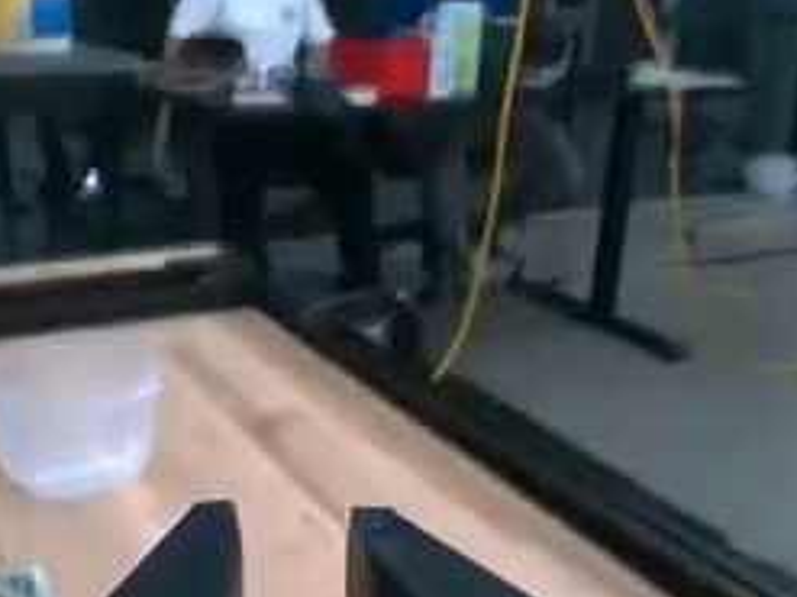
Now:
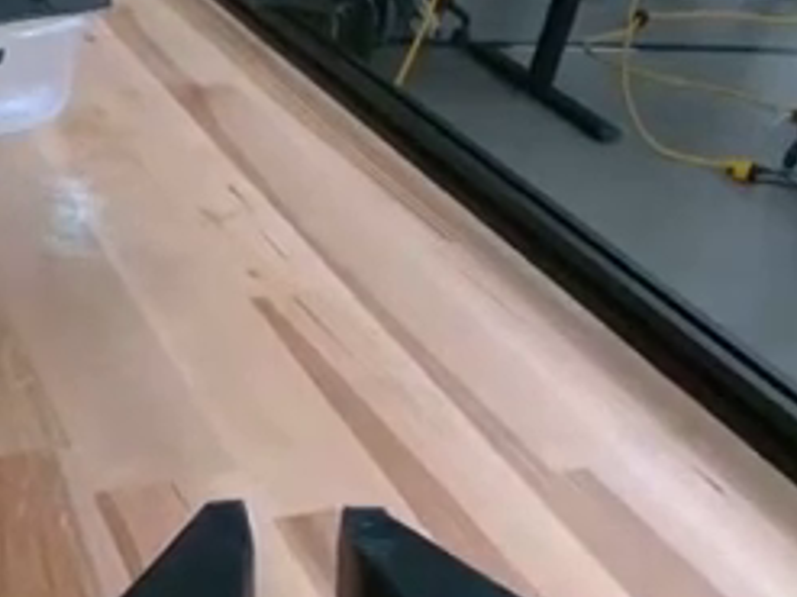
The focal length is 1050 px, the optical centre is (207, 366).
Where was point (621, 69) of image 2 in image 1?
[680, 287]
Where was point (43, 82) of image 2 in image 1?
[126, 434]
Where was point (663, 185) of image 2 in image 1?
[748, 396]
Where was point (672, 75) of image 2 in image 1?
[733, 286]
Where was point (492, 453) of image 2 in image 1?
out of view
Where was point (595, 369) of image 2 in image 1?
out of view
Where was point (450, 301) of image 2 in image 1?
out of view
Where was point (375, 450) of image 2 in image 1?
out of view
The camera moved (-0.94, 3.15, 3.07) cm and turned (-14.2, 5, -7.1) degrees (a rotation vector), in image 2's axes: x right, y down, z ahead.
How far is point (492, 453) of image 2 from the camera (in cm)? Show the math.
Same point in image 1: out of view, so can't triangulate
Depth by eye ≈ 34.4 cm
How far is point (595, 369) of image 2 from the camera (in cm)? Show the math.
Same point in image 1: out of view, so can't triangulate
Depth by eye ≈ 39.7 cm
